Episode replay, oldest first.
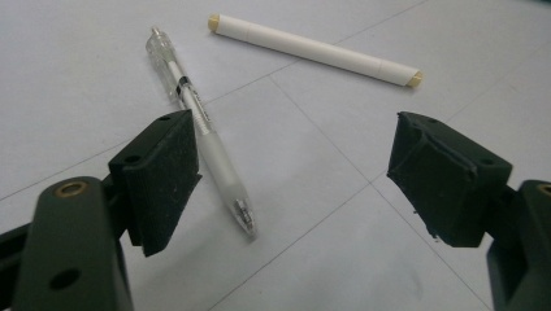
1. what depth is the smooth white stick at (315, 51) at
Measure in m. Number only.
0.186
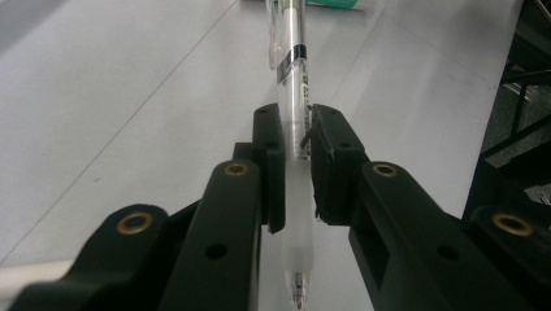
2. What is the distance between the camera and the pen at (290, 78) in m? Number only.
0.093
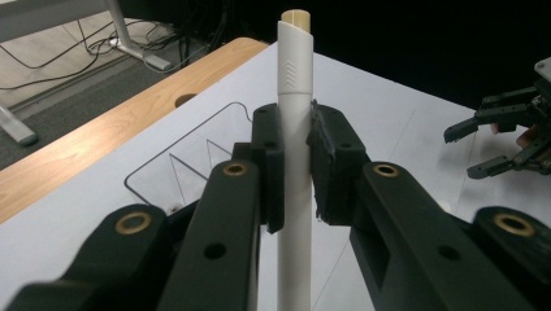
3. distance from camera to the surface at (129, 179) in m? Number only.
0.207
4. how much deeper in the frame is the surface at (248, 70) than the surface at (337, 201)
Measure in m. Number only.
0.410
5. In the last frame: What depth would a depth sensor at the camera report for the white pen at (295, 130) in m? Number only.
0.112
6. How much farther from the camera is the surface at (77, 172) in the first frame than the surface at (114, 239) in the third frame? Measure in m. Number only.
0.077
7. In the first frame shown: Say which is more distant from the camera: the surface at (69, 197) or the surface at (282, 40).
surface at (282, 40)
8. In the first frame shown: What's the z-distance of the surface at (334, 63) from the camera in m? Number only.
0.188
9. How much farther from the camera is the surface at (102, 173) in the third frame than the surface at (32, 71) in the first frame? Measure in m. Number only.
0.168
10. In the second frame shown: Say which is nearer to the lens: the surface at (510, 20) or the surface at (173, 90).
surface at (173, 90)
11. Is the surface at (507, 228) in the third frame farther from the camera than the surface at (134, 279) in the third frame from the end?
no
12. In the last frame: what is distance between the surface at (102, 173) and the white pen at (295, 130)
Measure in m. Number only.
0.305
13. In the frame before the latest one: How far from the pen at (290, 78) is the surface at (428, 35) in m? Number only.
0.184
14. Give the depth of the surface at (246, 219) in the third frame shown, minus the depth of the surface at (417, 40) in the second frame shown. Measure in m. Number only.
-0.153
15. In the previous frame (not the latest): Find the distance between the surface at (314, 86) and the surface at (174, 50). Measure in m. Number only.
0.089
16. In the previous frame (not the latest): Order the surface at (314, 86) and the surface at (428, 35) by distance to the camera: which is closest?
surface at (314, 86)
